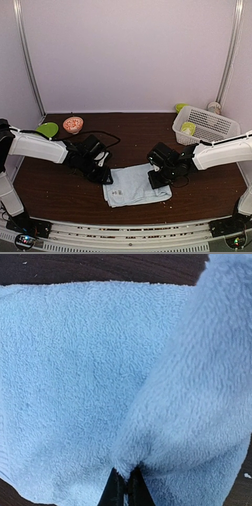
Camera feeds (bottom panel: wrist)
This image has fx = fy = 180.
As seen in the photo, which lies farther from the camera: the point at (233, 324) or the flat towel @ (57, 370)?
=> The flat towel @ (57, 370)
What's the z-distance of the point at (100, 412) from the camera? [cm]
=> 10 centimetres
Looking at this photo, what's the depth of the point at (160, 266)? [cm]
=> 11 centimetres
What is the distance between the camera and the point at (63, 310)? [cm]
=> 10 centimetres
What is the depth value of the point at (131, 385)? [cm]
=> 10 centimetres
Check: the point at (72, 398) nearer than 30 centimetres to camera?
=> Yep
